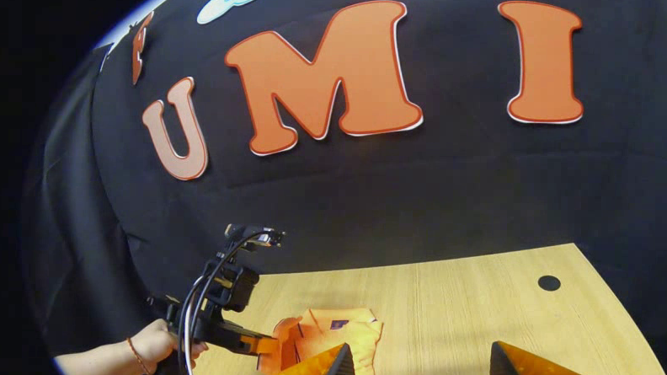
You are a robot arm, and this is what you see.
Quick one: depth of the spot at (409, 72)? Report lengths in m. about 0.412 m
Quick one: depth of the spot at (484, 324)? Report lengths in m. about 0.375 m
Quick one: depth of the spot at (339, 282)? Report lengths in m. about 0.655 m
